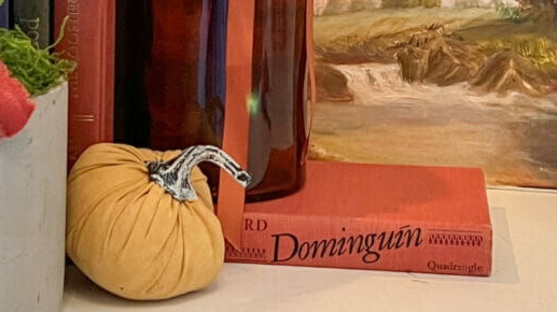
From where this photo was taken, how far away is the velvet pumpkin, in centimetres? 107.2
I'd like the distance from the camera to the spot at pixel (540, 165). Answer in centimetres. 131.5
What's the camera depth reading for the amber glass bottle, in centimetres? 118.6
